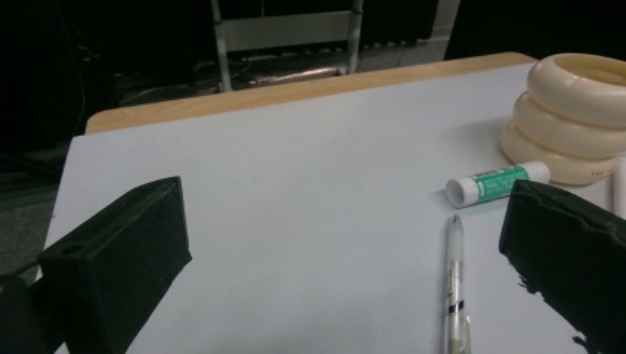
Please verify whether the lens is less than 3 inches from point (566, 328). Answer yes or no.
No.
How much distance separates the camera from point (505, 306) (inches)?
Roughly 8.4 inches.
closer one? point (34, 186) / point (248, 132)
Point (248, 132).
Measure the straight-line distance from point (505, 306) to point (566, 328). Answer in inches.
Roughly 1.4 inches.
